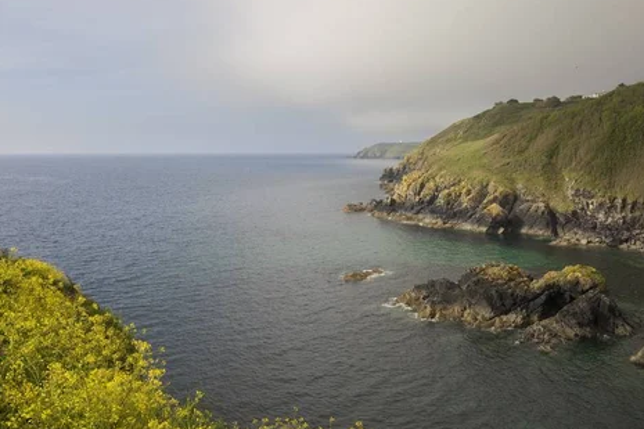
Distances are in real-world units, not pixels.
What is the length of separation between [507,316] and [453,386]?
60.5 feet

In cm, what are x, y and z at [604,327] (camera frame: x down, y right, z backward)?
(1364, 3390, -5662)

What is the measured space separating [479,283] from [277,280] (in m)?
31.9

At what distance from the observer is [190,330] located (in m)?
56.7

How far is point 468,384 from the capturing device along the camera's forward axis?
46.0 metres

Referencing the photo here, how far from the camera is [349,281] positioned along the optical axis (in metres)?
77.0

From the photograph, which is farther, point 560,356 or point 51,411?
point 560,356

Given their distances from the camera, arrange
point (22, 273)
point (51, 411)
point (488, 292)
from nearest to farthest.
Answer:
point (51, 411), point (22, 273), point (488, 292)

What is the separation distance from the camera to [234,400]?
42.3 meters

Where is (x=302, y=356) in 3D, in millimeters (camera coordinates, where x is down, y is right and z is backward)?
(15784, -2171, -51455)

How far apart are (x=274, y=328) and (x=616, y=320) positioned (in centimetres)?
4173

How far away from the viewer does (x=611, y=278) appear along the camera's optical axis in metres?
77.0

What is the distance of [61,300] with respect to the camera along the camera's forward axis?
1993 cm

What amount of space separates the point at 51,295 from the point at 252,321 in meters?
42.3

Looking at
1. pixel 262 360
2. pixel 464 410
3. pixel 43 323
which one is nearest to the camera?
pixel 43 323

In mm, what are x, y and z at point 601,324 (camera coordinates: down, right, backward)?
(13353, 33682, -56807)

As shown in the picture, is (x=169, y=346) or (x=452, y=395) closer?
(x=452, y=395)

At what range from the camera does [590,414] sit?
40.7 metres

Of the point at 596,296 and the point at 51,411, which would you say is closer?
the point at 51,411

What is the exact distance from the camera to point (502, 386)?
4548 cm

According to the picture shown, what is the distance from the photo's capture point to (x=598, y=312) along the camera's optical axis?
57112mm

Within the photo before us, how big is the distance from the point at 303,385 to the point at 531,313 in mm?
32271

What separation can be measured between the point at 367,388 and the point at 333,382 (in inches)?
136
